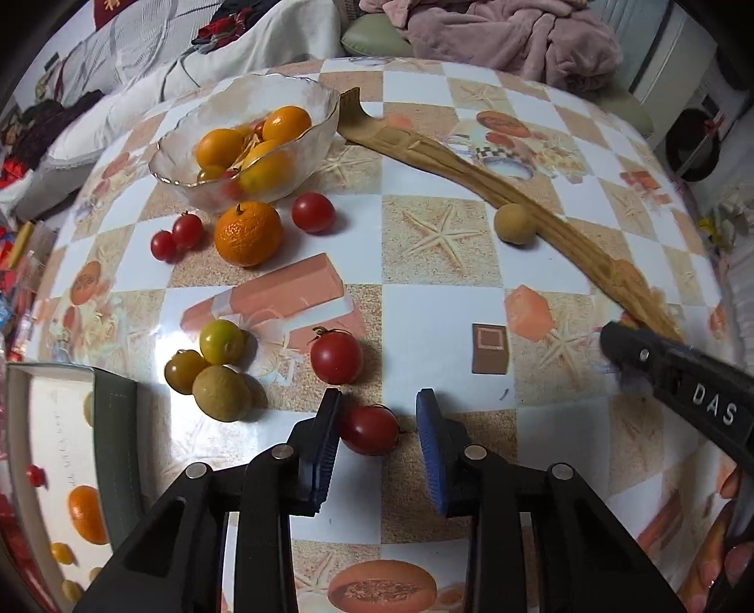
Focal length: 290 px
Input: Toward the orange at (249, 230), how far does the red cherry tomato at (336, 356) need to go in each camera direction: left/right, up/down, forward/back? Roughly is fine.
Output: left by 5 centimeters, then up by 6 centimeters, then forward by 1 centimeter
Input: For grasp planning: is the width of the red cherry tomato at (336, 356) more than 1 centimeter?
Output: yes
